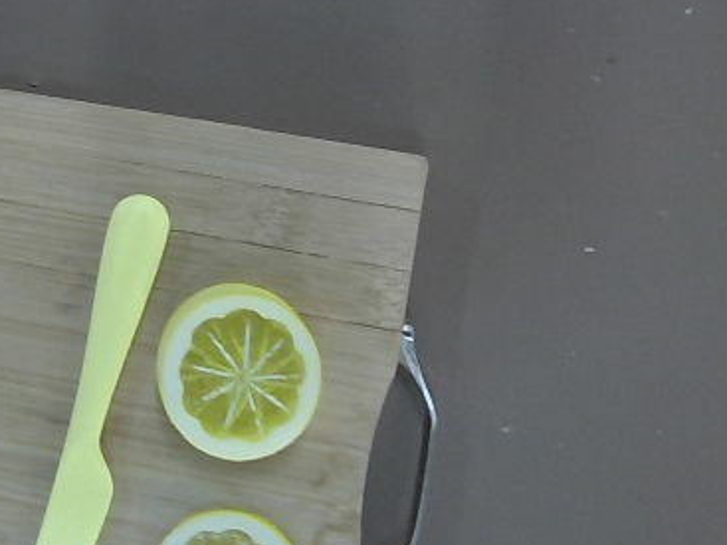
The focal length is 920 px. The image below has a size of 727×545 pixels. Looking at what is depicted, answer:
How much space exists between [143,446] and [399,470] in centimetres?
9.8

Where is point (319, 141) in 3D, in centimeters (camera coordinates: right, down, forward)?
(-1.6, -4.9, 33.8)

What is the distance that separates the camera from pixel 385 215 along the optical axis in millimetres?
340

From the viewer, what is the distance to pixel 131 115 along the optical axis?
33.6 cm

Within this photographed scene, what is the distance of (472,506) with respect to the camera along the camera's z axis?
365 millimetres

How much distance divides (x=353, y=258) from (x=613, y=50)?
0.414ft

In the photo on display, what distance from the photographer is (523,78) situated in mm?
353

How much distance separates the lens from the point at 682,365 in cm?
36.3

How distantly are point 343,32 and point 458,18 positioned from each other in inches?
1.73

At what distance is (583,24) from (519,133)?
0.047m

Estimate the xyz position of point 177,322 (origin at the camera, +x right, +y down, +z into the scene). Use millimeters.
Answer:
(-67, 18, 327)

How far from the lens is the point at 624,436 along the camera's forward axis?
0.365 meters

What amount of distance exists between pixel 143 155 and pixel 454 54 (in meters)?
0.125

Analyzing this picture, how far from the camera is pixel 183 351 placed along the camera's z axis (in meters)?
0.326

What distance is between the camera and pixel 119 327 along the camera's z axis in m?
0.335

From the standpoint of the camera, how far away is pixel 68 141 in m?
0.336

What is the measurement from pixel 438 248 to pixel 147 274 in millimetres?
111

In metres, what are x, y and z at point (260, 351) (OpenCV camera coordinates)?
(-0.037, 0.028, 0.327)
